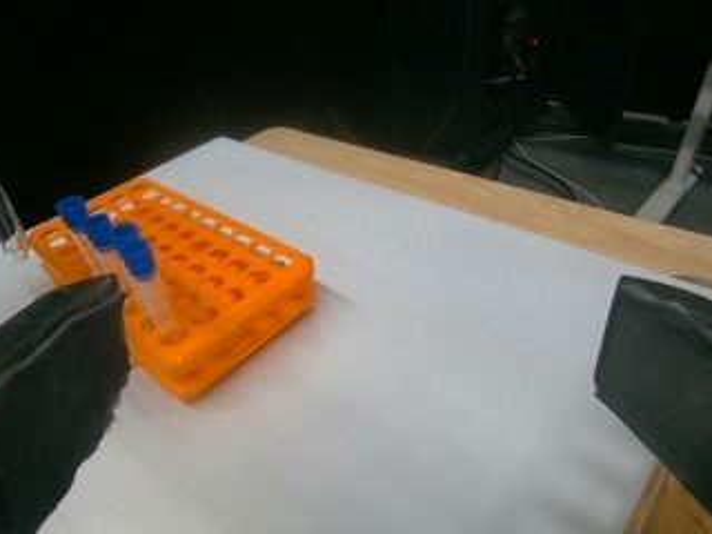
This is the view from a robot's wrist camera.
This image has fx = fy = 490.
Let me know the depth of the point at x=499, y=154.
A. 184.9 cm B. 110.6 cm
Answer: A
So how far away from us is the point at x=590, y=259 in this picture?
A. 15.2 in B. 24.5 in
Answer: A
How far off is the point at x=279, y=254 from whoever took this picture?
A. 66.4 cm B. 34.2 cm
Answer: B
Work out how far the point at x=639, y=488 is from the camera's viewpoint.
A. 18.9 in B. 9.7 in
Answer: B
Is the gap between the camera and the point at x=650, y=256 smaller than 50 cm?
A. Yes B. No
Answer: A
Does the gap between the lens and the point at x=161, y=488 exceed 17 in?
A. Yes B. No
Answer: B
